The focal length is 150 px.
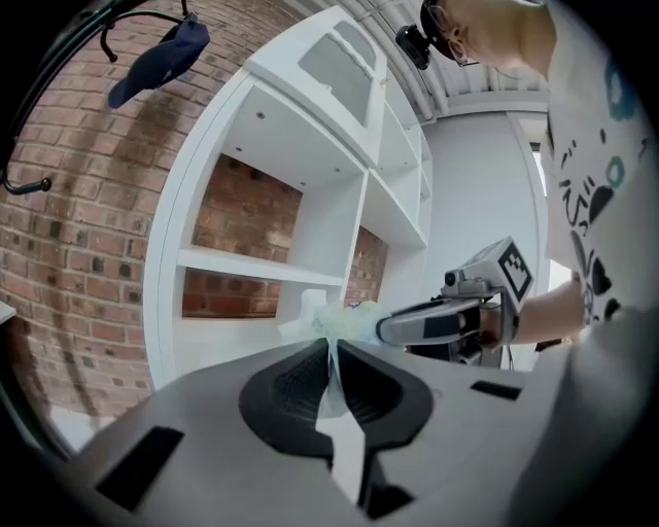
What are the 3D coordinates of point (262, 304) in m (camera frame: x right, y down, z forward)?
(-0.230, 0.144, 0.502)

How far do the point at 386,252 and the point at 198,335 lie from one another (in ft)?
3.359

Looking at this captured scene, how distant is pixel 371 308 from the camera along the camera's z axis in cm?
15.4

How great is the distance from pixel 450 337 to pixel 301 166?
0.400 metres

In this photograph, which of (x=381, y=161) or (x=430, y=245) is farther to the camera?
(x=430, y=245)

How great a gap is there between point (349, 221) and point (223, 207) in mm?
354

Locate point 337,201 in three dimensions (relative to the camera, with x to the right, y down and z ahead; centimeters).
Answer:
(1.9, -14.3, 34.8)

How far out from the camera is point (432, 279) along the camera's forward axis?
3.382 ft

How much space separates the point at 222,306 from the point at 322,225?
0.381 metres

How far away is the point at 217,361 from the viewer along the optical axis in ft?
0.879

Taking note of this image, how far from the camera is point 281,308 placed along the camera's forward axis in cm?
43.3

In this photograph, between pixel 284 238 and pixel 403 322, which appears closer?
pixel 403 322

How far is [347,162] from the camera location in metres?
0.281

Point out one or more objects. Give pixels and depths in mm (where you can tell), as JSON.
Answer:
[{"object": "thin wrapper film", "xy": [332, 363]}, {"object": "pack", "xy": [345, 320], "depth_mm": 134}, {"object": "dark cap", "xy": [166, 57]}]

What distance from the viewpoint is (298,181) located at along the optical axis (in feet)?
1.309

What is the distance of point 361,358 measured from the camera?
7.9 cm

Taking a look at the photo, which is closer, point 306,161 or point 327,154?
point 327,154

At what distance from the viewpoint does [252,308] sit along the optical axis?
0.479 meters
